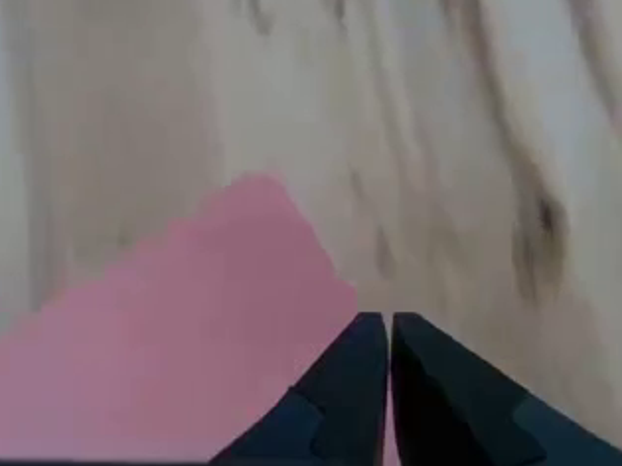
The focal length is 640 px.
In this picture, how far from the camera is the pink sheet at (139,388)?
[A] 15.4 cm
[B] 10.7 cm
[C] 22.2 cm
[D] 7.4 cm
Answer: A
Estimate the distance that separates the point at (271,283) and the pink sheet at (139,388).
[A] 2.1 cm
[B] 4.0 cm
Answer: B
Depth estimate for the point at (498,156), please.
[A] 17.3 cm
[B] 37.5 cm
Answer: A
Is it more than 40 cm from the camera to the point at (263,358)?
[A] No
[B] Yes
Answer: A
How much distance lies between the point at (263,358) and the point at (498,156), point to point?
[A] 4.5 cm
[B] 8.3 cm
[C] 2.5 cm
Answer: B
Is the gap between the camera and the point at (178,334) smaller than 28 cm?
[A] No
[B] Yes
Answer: B
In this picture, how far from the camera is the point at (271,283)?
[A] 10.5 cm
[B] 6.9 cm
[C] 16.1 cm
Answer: C
